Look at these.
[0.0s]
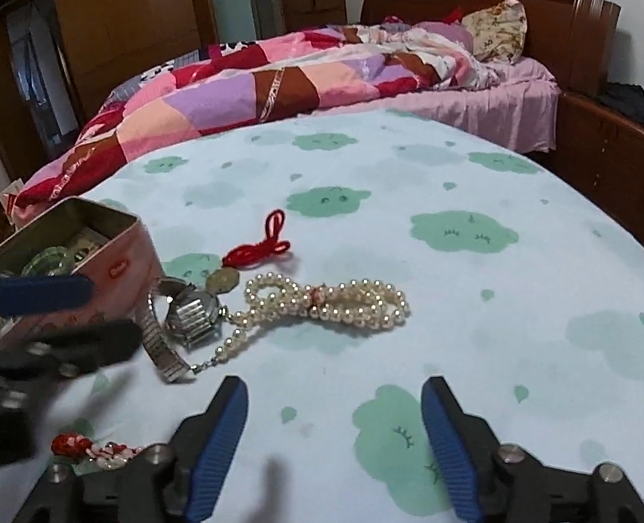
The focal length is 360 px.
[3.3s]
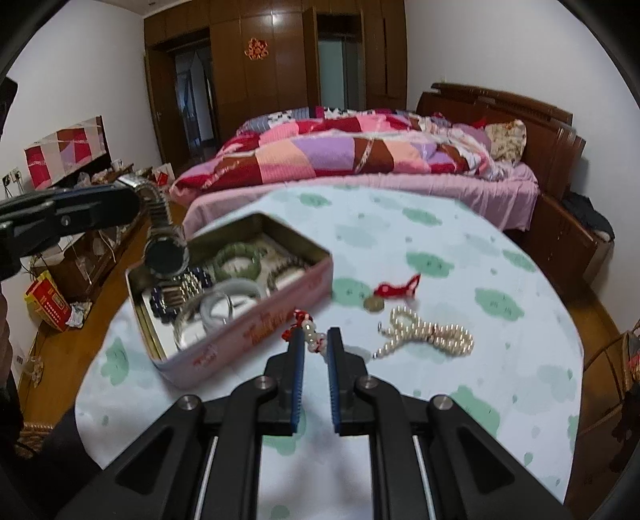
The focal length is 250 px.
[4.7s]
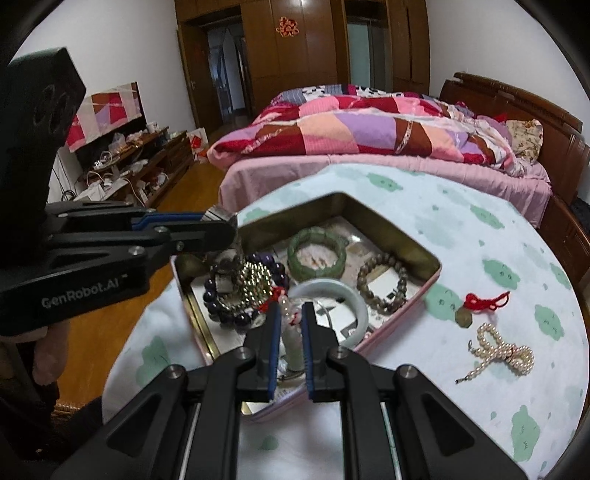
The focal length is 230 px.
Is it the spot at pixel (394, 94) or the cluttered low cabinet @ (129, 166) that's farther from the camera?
spot at pixel (394, 94)
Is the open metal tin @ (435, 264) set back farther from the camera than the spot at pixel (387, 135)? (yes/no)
No
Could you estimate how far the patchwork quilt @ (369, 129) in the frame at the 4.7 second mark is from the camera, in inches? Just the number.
30.0
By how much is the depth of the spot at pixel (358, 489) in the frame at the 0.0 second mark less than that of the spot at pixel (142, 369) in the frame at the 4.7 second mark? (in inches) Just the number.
1.6
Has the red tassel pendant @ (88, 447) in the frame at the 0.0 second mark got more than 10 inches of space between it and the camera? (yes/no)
No
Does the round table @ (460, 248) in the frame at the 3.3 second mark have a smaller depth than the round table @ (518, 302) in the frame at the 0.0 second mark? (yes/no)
No
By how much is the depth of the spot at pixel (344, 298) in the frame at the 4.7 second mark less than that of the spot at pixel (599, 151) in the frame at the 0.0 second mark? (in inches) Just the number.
33.9
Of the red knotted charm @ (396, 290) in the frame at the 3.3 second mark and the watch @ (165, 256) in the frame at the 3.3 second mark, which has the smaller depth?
watch
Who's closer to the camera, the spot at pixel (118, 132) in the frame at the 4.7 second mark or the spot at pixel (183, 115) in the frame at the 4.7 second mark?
spot at pixel (118, 132) in the frame at the 4.7 second mark
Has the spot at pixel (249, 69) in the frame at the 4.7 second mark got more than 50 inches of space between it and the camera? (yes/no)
Yes
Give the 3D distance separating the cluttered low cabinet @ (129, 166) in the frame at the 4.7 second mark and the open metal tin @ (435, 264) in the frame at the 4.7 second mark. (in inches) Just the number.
73.6
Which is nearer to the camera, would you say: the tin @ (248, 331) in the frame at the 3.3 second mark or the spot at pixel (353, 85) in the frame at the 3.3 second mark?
tin @ (248, 331) in the frame at the 3.3 second mark
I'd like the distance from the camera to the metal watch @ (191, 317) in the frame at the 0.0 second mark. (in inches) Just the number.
7.4
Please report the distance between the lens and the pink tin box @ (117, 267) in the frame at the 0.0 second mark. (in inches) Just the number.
7.9
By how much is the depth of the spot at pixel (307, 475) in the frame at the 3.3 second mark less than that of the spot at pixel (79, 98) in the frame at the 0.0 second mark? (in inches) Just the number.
92.3
